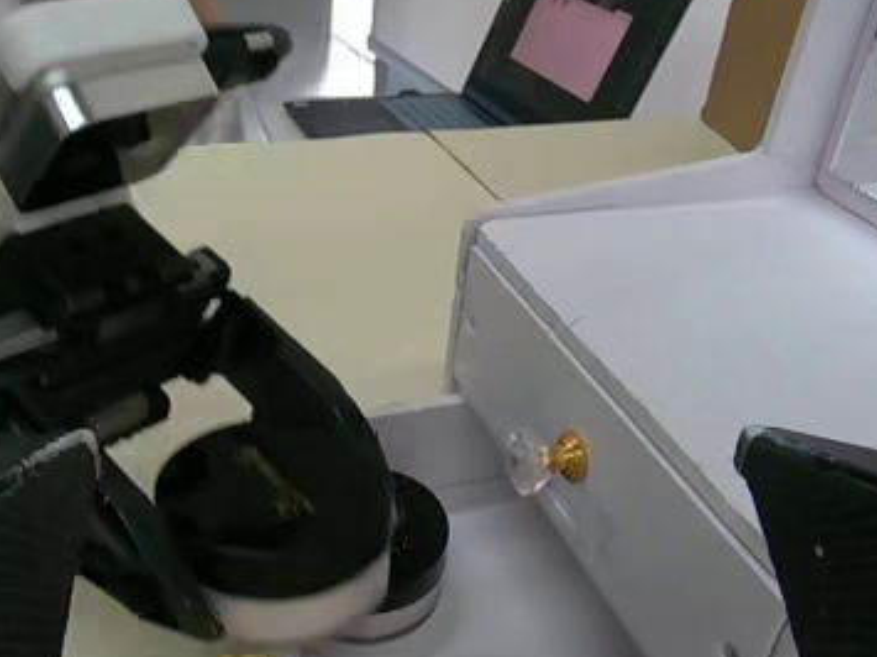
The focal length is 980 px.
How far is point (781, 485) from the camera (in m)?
0.097
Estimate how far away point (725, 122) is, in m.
0.716
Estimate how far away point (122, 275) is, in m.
0.228
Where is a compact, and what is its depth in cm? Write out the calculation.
Pixel: (277, 512)
Endpoints: (169, 533), (391, 533)
Size in pixels = 391 - 169 = 222 px
Physical size ≈ 5.1 cm
Distance = focal length × physical size / size in pixels = 980 × 5.1 / 222 = 22.5 cm
